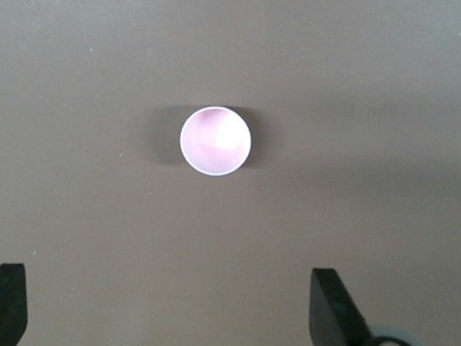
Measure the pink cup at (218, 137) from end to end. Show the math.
True span: about 8.4 cm
Endpoints: (191, 165), (240, 116)
Apparent span = sqrt((240 - 191)^2 + (165 - 116)^2) = 69 px
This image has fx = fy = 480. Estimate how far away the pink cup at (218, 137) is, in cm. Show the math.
Distance = focal length * true span / apparent span = 480 * 8.4 / 69 = 58.4 cm
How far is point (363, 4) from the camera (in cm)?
57.7
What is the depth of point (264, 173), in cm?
61.5
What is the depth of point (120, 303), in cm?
65.2
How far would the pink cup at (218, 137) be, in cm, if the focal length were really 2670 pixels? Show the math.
Distance = focal length * true span / apparent span = 2670 * 8.4 / 69 = 325.0 cm
